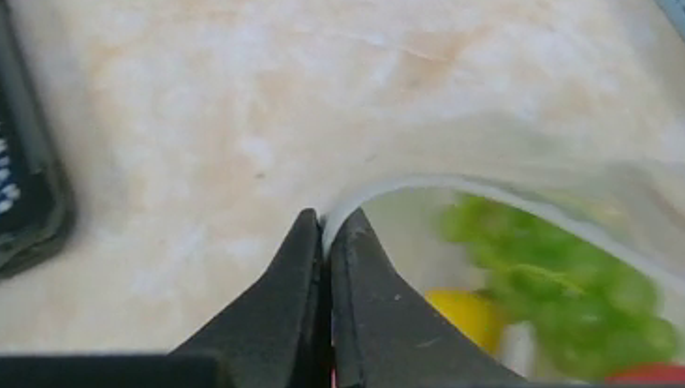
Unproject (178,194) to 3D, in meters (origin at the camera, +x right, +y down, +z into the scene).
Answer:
(-0.091, -0.001, 0.451)

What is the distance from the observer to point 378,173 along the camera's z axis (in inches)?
17.53

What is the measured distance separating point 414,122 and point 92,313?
0.663ft

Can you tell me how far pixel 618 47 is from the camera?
456mm

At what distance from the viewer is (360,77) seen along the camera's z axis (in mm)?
464

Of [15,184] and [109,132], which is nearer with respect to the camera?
[15,184]

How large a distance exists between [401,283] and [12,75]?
385mm

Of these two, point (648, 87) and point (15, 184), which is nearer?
point (15, 184)

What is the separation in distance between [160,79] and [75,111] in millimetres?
53

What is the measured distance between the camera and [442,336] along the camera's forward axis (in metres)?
0.091

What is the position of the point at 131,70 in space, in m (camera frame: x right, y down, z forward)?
(-0.126, -0.074, 0.477)

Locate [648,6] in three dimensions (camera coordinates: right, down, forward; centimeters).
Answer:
(17.7, -10.9, 46.2)

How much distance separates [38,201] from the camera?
40.1cm

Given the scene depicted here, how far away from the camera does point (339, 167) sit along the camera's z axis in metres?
0.448

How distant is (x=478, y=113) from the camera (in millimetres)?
451

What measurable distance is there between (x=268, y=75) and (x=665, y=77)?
224 mm

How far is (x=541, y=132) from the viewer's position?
44.5 centimetres

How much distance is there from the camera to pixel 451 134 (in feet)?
1.471

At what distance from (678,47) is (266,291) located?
1.354 feet

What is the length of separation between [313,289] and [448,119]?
13.99 inches
